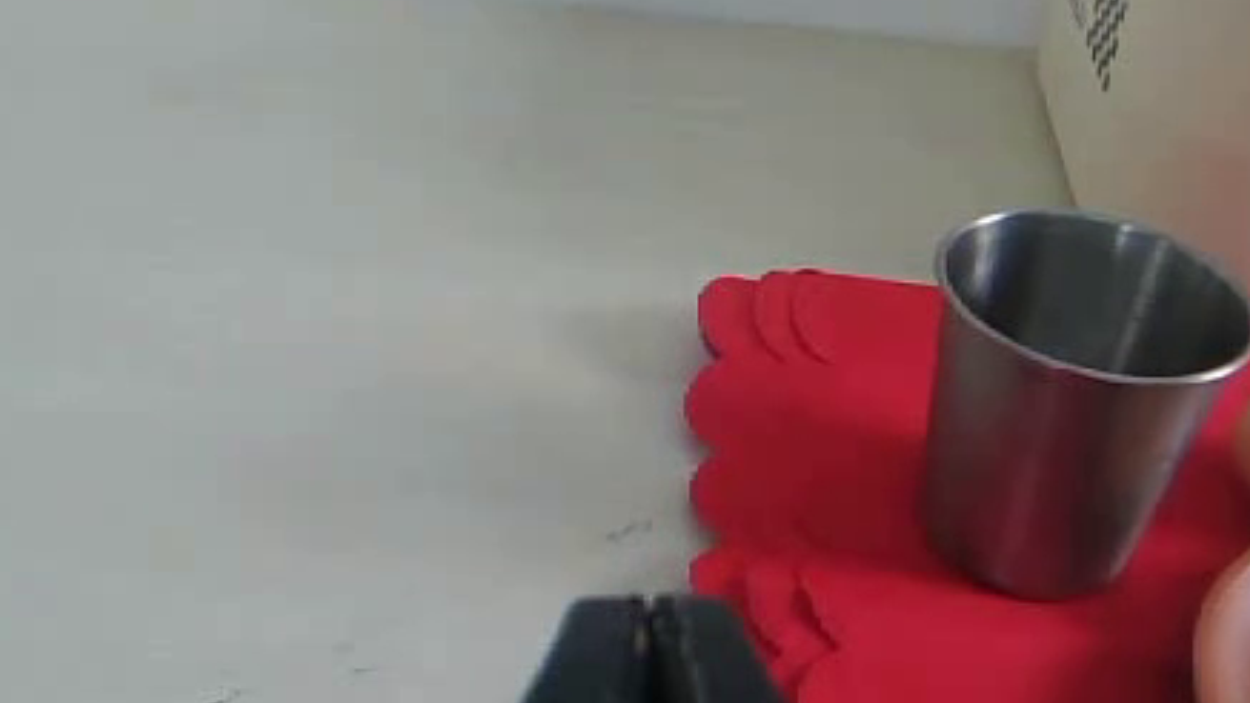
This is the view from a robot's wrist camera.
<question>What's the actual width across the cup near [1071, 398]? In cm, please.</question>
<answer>about 6.5 centimetres</answer>
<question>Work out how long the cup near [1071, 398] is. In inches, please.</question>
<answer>about 4.0 inches</answer>
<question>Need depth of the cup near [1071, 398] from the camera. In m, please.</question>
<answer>about 0.319 metres</answer>
